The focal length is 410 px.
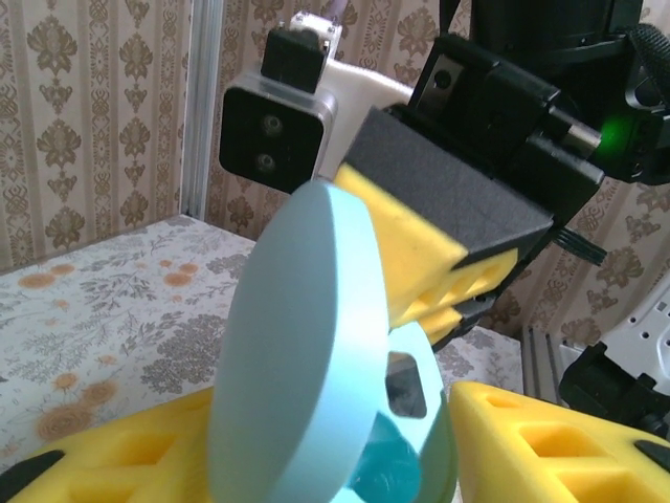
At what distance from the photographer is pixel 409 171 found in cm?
9.5

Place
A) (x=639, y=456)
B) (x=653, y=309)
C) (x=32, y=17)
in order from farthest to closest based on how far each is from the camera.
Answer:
(x=32, y=17)
(x=653, y=309)
(x=639, y=456)

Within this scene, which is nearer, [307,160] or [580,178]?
[580,178]

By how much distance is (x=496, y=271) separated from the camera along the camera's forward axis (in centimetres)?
10.5

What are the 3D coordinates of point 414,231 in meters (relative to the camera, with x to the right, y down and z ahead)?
(0.016, -0.004, 0.084)

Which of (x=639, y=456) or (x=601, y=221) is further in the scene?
(x=601, y=221)

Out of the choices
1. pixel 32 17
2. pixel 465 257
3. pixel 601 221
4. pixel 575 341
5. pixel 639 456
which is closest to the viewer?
pixel 639 456

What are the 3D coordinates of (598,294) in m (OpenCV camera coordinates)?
(0.435, 0.072, 0.677)

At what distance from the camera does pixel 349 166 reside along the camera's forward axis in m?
0.093

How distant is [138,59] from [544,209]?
2.478 ft

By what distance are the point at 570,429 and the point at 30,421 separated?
458 mm

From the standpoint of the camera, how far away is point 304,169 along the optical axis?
169 mm

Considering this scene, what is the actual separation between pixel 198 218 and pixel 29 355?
20.33 inches

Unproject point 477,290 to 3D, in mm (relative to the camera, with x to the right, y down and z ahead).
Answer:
(37, 10, 107)

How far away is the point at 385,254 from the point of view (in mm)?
85

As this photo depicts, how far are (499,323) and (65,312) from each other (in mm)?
690

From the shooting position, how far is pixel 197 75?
0.797 meters

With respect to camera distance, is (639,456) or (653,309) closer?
(639,456)

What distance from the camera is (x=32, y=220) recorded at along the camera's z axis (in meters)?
0.605

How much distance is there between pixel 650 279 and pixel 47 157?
947 mm

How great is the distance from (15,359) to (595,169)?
1.767 ft

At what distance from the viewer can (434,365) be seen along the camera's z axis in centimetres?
9.0

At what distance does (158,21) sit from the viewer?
2.271 ft
